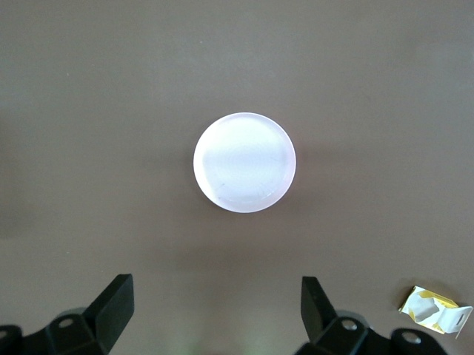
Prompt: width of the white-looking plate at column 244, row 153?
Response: Approximately 185 mm

